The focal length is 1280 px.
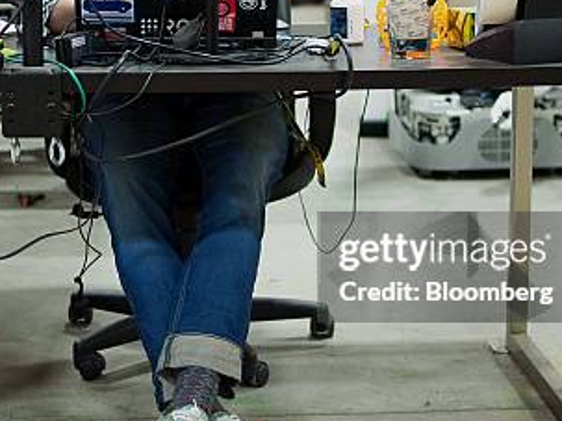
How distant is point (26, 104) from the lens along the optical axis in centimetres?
200

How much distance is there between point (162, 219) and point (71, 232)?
4.84 ft

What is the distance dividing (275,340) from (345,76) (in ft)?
3.19

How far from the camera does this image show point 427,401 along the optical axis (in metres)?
2.54

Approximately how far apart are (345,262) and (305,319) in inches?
21.6

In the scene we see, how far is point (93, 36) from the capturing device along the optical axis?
2155mm

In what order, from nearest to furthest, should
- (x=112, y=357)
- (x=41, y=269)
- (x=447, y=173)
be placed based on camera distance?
(x=112, y=357), (x=41, y=269), (x=447, y=173)

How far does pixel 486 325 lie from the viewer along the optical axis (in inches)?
118

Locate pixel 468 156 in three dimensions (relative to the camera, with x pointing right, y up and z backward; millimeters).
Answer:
(624, 181, -4312)

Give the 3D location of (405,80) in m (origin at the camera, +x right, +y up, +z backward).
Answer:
(0.20, 0.21, -2.09)

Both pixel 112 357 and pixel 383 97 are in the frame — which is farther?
pixel 383 97

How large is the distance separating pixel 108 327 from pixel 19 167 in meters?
2.06

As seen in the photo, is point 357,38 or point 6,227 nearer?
point 357,38

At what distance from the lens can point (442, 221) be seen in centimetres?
380

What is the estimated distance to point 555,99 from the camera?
14.4 feet

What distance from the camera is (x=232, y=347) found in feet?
6.93

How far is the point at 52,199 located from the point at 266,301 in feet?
5.15

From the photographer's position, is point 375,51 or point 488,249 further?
point 488,249

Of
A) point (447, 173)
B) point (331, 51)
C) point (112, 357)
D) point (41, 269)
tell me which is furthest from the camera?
point (447, 173)

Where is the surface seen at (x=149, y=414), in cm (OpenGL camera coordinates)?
(-25, -39, -245)

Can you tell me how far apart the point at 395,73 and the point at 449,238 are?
161 cm

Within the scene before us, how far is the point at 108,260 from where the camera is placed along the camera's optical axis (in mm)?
3428

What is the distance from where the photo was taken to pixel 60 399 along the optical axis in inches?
99.5
